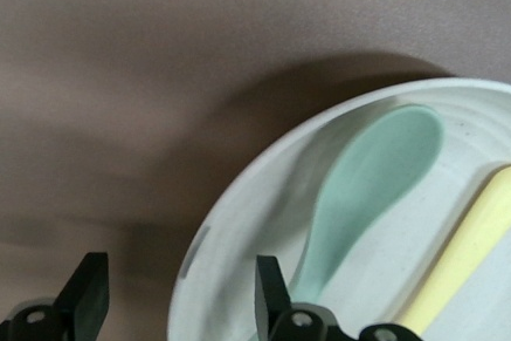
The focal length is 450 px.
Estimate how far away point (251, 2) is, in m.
0.163
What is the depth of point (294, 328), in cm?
11.3
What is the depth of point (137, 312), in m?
0.198
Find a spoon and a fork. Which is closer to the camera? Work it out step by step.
Spoon: at (363, 184), depth: about 17.7 cm
Fork: at (471, 241), depth: about 20.5 cm
Compare the depths: 17.7 < 20.5
Answer: spoon
